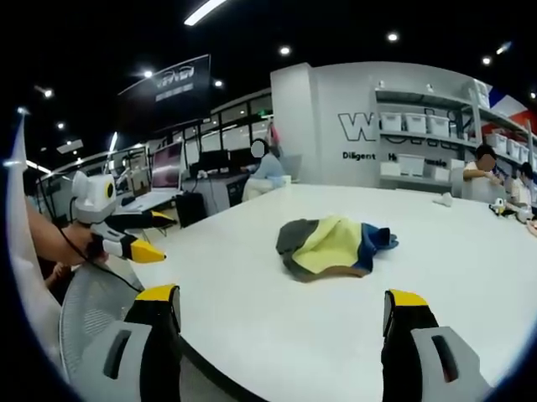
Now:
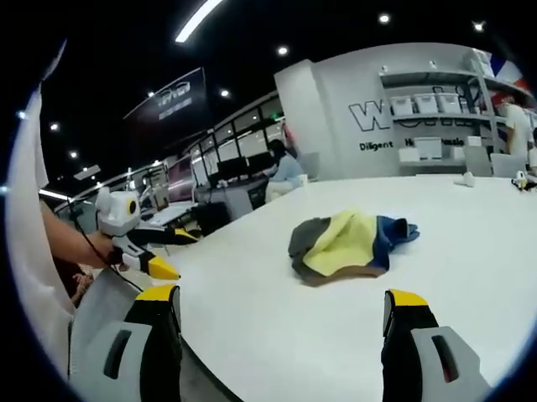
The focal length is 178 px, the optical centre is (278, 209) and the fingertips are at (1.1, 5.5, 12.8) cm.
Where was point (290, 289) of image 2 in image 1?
[280, 284]
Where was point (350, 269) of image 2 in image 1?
[337, 268]
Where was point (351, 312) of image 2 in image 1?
[341, 307]
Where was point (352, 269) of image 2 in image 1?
[339, 268]
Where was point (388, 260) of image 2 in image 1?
[372, 263]
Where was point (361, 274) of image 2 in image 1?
[348, 274]
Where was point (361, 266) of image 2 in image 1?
[347, 267]
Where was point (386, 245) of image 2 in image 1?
[371, 250]
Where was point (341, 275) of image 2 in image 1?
[329, 274]
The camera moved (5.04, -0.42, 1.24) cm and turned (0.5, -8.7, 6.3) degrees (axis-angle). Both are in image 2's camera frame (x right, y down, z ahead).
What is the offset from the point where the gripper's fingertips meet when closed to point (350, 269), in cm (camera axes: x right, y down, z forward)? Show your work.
In image 1: (337, 268)
Lens distortion: small
Corrected for the turn = (337, 268) rotated by (-0.5, 8.7, -6.3) degrees = (376, 265)
Parallax in x = 376 - 350 = 26 px
Pixels from centre = 376 - 278 = 98 px
Depth = (focal length · move right - pixels from centre · move ahead) / parallax = (178 · 5.04 - 98 · 1.24) / 26 = (897.12 - 121.52) / 26 = 775.6 / 26 = 29.8 cm
Right of the camera ≈ 13.4 cm
Down from the camera ≈ 11.2 cm
From the fingertips = (right, down, depth) - fingertips = (13.4, 11.2, 29.8) - (1.1, 5.5, 12.8) = (12.3, 5.7, 17.0) cm
Between the fingers? no
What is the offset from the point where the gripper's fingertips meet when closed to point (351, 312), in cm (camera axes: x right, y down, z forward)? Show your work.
In image 1: (341, 307)
Lens distortion: large, but it mostly cancels out here
Corrected for the turn = (341, 307) rotated by (-0.5, 8.7, -6.3) degrees = (385, 307)
Parallax in x = 385 - 351 = 34 px
Pixels from centre = 385 - 278 = 107 px
Depth = (focal length · move right - pixels from centre · move ahead) / parallax = (178 · 5.04 - 107 · 1.24) / 34 = (897.12 - 132.68) / 34 = 764.44 / 34 = 22.5 cm
Right of the camera ≈ 11.3 cm
Down from the camera ≈ 16.1 cm
From the fingertips = (right, down, depth) - fingertips = (11.3, 16.1, 22.5) - (1.1, 5.5, 12.8) = (10.2, 10.6, 9.7) cm
Between the fingers? no
